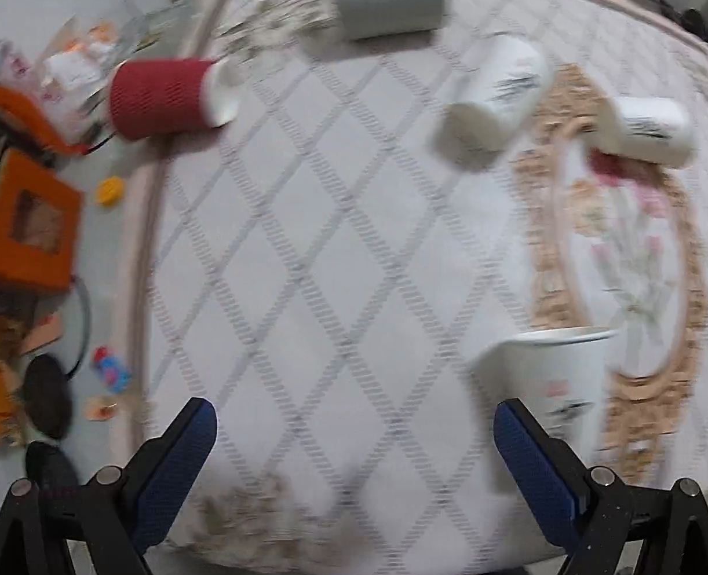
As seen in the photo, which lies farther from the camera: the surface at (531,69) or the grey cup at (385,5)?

The grey cup at (385,5)

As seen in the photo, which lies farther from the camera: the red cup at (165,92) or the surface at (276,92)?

The surface at (276,92)

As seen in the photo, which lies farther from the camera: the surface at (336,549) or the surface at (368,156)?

The surface at (368,156)

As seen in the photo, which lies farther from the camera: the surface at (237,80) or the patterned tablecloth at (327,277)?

The surface at (237,80)

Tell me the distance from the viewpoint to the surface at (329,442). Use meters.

About 0.231 m

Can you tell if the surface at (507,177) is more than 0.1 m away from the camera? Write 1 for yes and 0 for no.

1

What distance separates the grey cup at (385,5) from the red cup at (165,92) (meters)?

About 0.209 m

